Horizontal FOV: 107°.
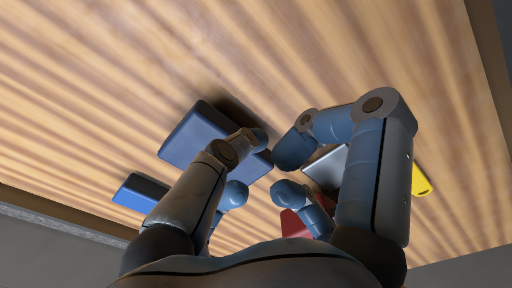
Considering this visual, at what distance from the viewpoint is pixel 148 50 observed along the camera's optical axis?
0.974ft

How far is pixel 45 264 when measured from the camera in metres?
2.185

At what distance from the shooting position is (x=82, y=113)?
36.7 centimetres

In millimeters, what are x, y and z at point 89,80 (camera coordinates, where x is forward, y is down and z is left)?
(327, -109, 285)

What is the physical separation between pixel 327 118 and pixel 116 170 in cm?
54.5

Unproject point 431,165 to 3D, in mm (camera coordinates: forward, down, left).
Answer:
(455, 51, -419)

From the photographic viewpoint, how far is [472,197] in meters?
0.534

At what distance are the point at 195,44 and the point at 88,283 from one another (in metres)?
3.384

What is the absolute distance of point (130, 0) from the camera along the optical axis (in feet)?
0.846

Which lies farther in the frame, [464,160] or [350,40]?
[464,160]

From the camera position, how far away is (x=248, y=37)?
286 mm

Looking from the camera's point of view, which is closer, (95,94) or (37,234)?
(95,94)

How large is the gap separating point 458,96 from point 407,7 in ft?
0.672

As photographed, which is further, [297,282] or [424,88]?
[424,88]

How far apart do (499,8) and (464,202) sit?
0.553m

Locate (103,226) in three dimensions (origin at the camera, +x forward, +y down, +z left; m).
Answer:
(0.591, 0.256, 0.473)

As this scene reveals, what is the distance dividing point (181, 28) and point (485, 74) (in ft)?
1.635

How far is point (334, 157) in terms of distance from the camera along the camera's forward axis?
1.346ft

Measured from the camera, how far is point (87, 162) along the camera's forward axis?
45.0cm

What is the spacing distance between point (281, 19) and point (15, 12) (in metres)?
0.372

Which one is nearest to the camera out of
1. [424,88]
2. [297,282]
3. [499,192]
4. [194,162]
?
[297,282]

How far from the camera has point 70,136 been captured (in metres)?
0.402

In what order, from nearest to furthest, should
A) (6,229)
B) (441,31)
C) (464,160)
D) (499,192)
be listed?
(441,31) → (464,160) → (499,192) → (6,229)
